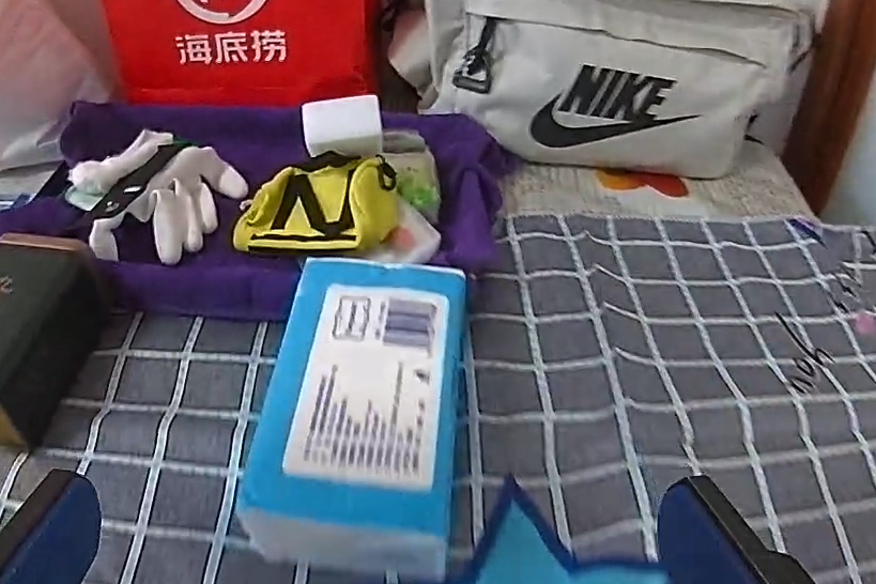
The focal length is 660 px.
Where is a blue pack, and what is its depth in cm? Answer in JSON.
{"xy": [362, 405], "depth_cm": 29.3}
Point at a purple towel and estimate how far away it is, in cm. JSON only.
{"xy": [454, 225], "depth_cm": 44.0}
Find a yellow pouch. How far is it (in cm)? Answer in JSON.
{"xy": [319, 208], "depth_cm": 44.6}
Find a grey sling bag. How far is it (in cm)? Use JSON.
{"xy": [601, 73], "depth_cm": 47.7}
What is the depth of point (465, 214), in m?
0.442
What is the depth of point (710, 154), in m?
0.514
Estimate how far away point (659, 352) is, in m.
0.388
